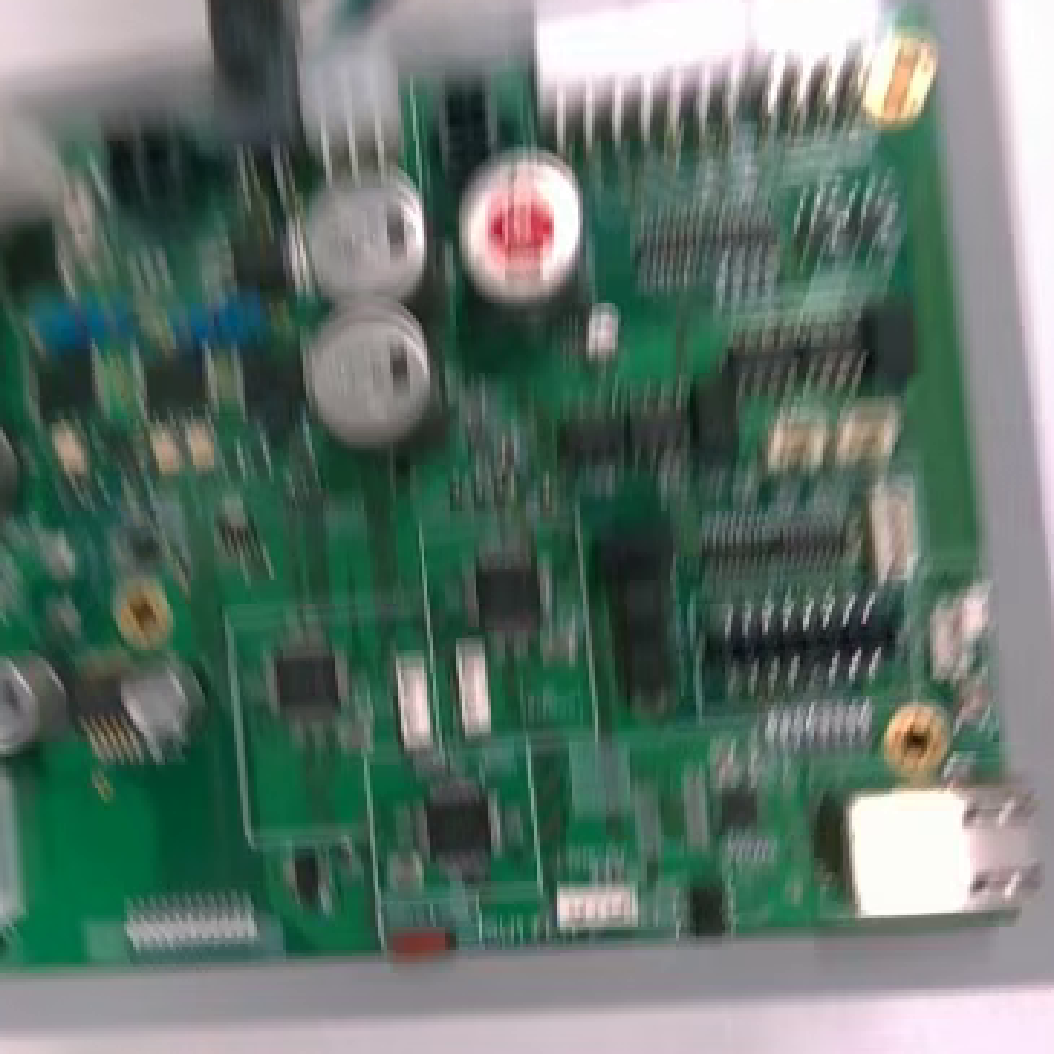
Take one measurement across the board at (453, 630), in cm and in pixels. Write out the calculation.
Real span ≈ 12.9 cm
Edge pixels: (398, 126), (488, 947)
Span in the image = √((488 − 398)² + (947 − 126)²) = 826 px
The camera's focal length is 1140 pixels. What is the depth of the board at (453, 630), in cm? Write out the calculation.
Distance = focal length × real span ÷ span in the image = 1140 × 12.9 ÷ 826 = 17.8 cm
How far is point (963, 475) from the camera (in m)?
0.17
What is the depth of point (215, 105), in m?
0.17
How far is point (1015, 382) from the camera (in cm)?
16.7
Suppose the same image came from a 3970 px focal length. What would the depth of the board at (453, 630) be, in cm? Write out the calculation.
Distance = focal length × real span ÷ span in the image = 3970 × 12.9 ÷ 826 = 62.0 cm
